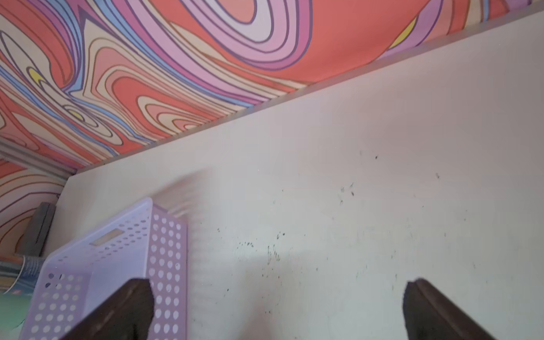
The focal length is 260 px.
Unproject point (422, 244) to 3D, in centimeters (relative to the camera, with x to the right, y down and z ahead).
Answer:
(16.3, 7.4, 28.2)

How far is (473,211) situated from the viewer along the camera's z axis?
270mm

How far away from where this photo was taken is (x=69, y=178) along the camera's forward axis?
78.2 centimetres

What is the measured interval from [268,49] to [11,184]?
74.1 cm

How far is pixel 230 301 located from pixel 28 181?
705mm

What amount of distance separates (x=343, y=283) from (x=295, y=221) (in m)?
0.10

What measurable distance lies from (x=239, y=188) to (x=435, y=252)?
0.29m

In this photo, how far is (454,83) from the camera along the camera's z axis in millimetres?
338

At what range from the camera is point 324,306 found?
305mm

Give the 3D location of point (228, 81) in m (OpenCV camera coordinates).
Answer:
(-0.081, -0.158, 0.487)

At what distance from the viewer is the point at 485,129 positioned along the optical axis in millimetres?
295

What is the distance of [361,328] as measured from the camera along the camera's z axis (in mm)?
279

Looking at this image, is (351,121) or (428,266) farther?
(351,121)

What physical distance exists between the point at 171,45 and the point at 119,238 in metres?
0.31

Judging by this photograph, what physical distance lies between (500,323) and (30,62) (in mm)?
756

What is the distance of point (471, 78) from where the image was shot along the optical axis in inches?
12.99

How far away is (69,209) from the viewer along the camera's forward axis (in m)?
0.69

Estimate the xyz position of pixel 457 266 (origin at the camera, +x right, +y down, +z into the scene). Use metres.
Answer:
(0.185, 0.088, 0.259)

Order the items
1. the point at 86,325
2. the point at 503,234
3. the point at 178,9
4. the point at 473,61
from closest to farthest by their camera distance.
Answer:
1. the point at 86,325
2. the point at 503,234
3. the point at 473,61
4. the point at 178,9

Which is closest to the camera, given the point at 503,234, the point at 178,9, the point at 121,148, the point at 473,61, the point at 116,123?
the point at 503,234

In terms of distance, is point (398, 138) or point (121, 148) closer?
point (398, 138)

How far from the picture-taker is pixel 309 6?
0.36 meters
